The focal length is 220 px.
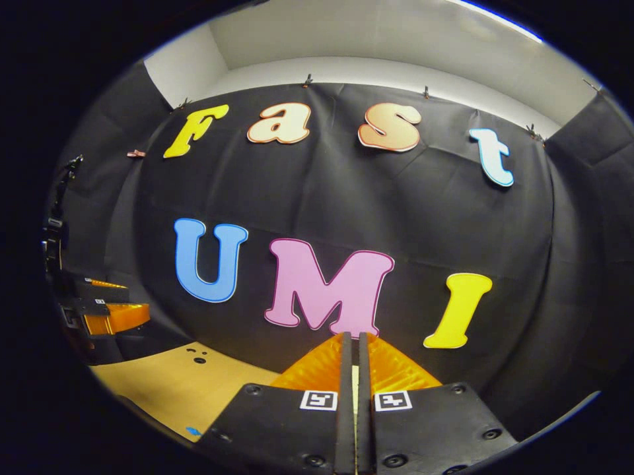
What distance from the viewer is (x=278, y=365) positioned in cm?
65.9

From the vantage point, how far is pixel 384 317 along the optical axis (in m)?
0.540

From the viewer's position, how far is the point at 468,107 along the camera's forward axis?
519 millimetres

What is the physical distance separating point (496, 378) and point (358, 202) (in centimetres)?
93.6

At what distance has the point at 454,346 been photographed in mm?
485

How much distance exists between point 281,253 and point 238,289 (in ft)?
0.682

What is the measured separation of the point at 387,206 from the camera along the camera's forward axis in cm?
55.6

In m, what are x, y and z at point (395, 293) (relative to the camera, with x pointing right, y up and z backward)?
(0.212, -0.176, -0.535)

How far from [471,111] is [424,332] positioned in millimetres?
947

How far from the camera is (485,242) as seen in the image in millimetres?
476

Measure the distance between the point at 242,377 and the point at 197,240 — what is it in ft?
1.972

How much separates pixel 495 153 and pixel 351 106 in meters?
0.559

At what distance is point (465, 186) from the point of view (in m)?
0.505

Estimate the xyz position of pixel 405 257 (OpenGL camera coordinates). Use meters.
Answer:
(0.237, -0.062, -0.534)

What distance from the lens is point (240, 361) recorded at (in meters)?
0.726

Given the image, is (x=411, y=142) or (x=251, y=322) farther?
(x=251, y=322)

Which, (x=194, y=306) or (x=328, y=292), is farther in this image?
(x=194, y=306)

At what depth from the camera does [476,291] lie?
1.526 ft

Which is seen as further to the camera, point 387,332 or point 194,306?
point 194,306

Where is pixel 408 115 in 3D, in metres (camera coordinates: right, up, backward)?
(0.293, 0.495, -0.571)

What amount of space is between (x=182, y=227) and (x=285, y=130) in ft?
1.691
